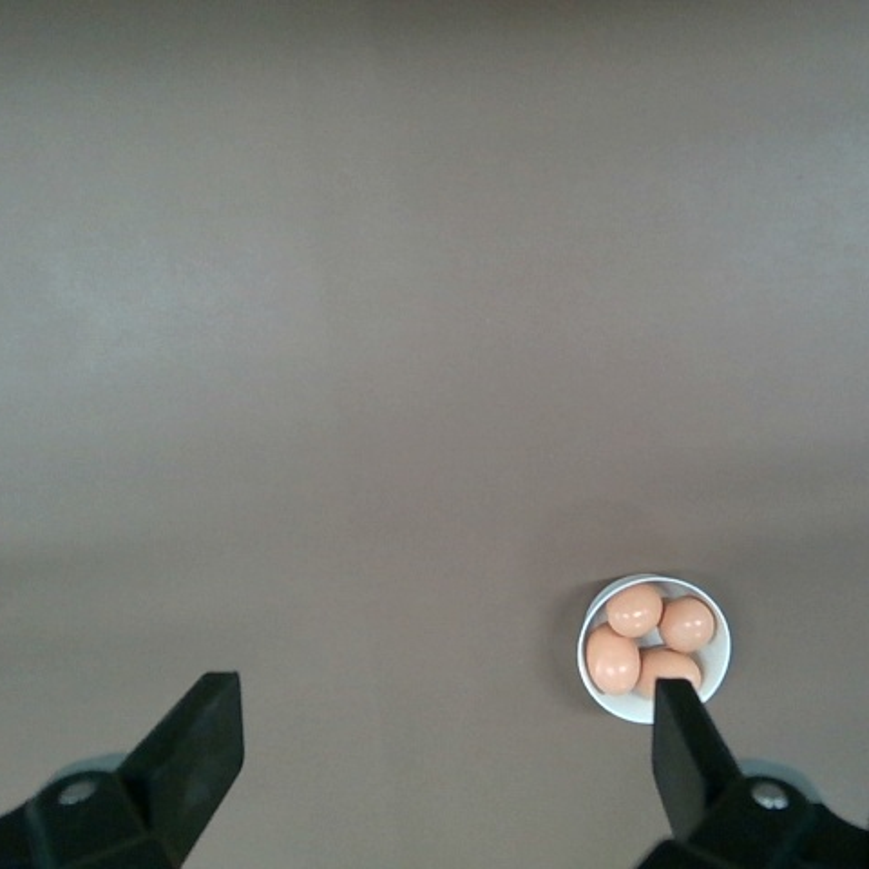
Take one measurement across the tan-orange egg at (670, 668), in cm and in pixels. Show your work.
Real size ~ 4.3 cm
Opposite edges: (642, 674), (695, 664)
Apparent size = sqrt((695 - 642)**2 + (674 - 664)**2) = 54 px
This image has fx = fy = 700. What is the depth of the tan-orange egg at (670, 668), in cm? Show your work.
Distance from the camera = focal length * real size / apparent size = 700 * 4.3 / 54 = 55.7 cm
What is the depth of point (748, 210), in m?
0.544
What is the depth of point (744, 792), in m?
0.105
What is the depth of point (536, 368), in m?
0.554
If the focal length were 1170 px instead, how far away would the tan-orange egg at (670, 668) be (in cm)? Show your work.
Distance from the camera = focal length * real size / apparent size = 1170 * 4.3 / 54 = 93.2 cm
